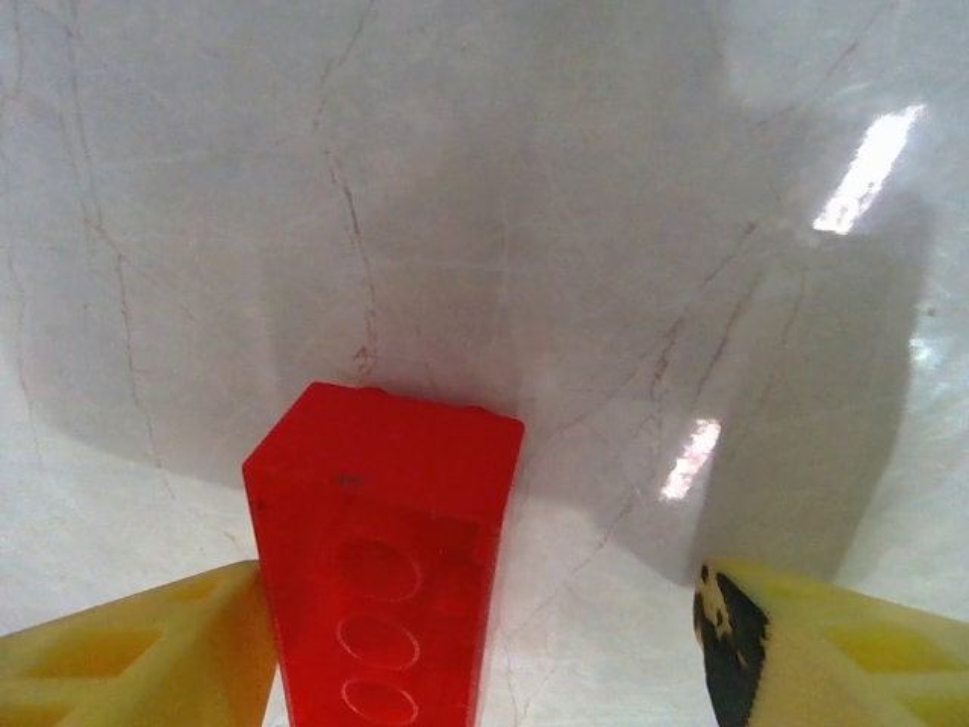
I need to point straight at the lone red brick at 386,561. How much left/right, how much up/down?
Left: 0.013 m; up: 0.017 m.
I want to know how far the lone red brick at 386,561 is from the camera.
0.075 m.
